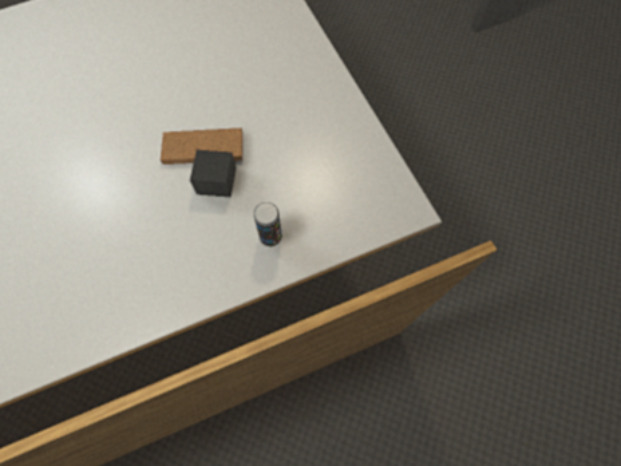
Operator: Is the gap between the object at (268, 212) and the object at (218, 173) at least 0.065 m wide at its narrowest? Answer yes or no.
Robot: Yes.
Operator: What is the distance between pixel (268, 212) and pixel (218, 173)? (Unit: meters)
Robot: 0.180
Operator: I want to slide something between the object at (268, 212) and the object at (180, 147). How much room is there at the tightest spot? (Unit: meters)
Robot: 0.188
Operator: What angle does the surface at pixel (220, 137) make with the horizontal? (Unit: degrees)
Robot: 0
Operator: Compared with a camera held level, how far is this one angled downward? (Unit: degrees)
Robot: 69
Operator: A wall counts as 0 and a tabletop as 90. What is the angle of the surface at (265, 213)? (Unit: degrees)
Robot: 90
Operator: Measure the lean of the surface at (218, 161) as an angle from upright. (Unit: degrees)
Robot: 90
